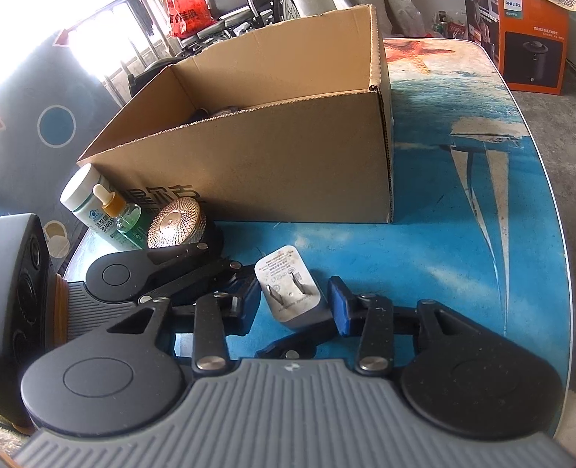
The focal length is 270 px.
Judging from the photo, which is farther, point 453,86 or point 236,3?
point 236,3

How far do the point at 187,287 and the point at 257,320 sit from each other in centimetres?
6.8

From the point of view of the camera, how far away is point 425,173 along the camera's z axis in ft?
0.714

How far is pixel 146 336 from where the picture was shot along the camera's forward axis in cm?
6.5

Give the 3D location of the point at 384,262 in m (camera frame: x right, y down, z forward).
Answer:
(0.069, 0.021, 0.189)

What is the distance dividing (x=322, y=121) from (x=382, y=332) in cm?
10.9

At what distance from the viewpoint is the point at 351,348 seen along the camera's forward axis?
14.8 cm

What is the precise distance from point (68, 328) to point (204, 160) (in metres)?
0.145

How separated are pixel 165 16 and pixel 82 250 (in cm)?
193.8

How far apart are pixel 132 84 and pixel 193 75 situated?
830 millimetres

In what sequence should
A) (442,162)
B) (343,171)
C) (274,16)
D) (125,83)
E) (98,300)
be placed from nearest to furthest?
(98,300)
(343,171)
(442,162)
(274,16)
(125,83)

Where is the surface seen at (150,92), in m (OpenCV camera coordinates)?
(-0.201, -0.201, 0.325)

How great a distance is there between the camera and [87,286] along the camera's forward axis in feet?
0.418

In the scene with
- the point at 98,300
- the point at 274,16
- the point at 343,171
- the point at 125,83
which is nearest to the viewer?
the point at 98,300

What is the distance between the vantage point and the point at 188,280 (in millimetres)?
155

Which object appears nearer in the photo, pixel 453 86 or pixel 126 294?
pixel 126 294

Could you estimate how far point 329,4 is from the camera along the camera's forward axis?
3.039 feet

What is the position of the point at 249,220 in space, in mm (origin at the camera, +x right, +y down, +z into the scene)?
(-35, -12, 253)

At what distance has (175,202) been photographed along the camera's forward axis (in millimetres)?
238

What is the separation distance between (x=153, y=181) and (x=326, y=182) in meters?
0.159

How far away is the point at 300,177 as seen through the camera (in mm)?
182

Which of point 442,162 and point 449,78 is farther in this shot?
point 449,78

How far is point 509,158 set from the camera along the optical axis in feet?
0.628
